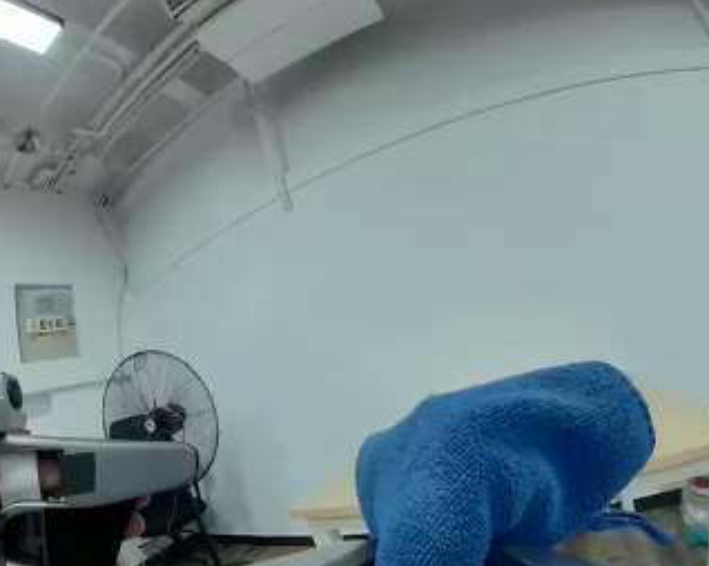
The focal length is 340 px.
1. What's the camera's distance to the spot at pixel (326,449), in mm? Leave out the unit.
1765
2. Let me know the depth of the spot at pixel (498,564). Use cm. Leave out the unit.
6.2
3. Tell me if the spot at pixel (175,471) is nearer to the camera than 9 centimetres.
no
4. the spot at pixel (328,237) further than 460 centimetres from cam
no
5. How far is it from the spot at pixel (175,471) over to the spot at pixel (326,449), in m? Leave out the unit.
1.793
